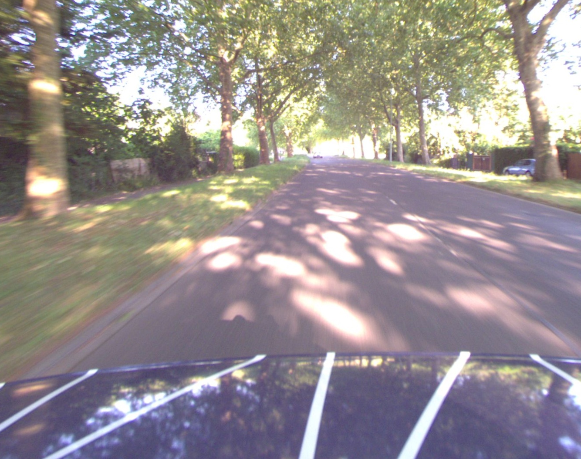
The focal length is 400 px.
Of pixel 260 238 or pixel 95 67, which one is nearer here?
pixel 260 238

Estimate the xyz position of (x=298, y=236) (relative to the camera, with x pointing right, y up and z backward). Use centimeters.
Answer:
(21, -9, -787)

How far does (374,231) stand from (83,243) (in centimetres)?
515

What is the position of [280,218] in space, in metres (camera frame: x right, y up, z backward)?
(-0.18, 0.30, -9.76)

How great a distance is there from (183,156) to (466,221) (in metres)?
20.6

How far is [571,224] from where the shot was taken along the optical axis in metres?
7.87

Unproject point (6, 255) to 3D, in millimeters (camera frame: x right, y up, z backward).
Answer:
(-4000, -302, -6300)

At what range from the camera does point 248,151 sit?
52009mm

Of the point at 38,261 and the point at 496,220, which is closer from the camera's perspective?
the point at 38,261

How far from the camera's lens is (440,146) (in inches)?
1731

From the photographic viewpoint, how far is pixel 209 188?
615 inches

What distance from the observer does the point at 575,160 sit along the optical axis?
2124 centimetres

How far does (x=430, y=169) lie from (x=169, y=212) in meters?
19.9

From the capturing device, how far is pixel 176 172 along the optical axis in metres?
27.9

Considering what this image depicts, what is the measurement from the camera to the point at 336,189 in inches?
626

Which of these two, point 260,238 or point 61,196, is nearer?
point 260,238

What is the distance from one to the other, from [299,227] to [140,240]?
10.3 feet

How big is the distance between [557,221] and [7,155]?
17891 millimetres

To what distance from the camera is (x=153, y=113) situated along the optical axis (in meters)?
25.8

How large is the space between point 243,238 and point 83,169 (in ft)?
39.2

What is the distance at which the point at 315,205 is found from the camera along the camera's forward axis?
465 inches

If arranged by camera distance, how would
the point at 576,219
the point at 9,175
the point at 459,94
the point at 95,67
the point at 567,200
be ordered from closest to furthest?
the point at 576,219 → the point at 567,200 → the point at 9,175 → the point at 95,67 → the point at 459,94

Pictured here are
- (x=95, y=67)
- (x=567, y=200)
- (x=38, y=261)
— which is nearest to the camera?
(x=38, y=261)
